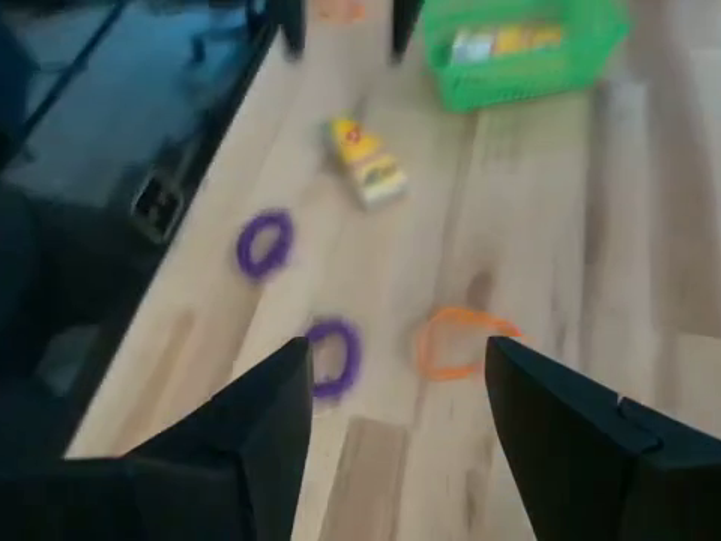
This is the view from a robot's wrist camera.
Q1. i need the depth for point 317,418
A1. about 309 millimetres

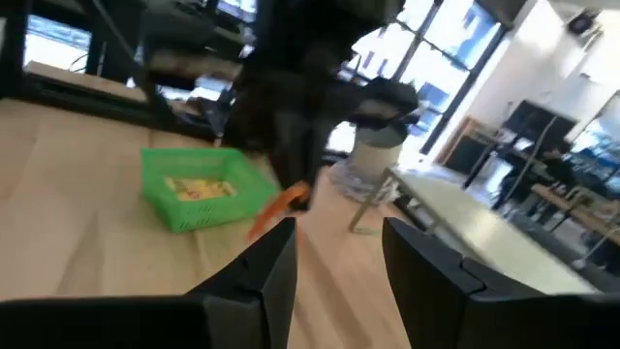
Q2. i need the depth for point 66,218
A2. about 324 millimetres

